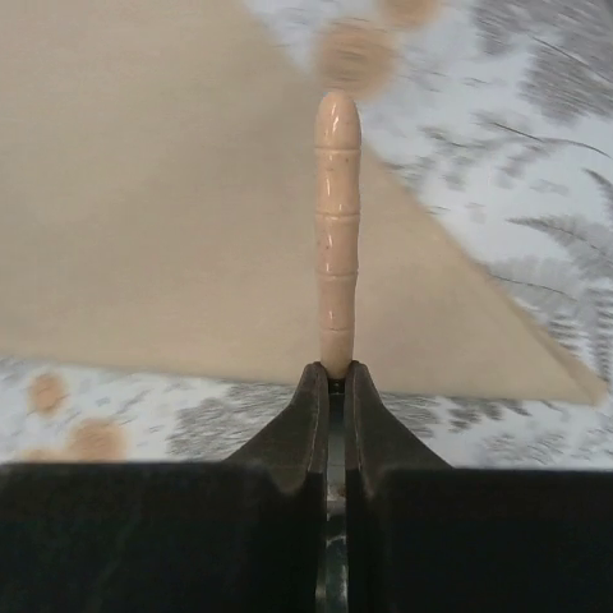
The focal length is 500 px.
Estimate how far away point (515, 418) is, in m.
0.256
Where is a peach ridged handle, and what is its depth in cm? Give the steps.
Pixel: (336, 121)
Endpoints: (316, 234), (356, 234)
Size in the image = 356 - 316 = 40 px
True size: about 1.0 cm
Distance = focal length * true size / size in the image = 500 * 1.0 / 40 = 12.5 cm
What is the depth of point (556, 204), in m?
0.242
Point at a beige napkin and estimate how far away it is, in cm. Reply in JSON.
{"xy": [123, 143], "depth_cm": 24.9}
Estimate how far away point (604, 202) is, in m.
0.241
